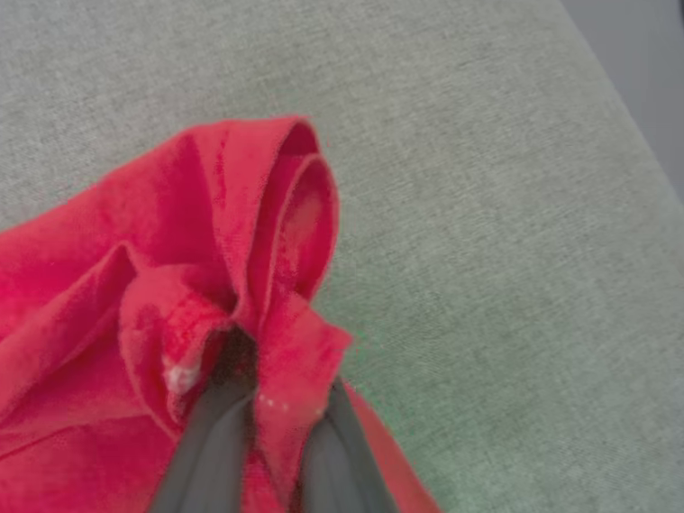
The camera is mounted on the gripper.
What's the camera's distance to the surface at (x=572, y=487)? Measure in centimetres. Approximately 16.6 cm.
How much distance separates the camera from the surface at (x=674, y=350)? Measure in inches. Close to 7.1 in.
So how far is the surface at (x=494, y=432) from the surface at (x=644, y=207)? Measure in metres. Approximately 0.100 m.
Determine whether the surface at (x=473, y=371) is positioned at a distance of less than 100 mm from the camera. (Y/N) N
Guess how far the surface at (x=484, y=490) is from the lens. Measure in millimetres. Looks like 162 mm.
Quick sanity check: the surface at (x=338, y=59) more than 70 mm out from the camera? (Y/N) Y
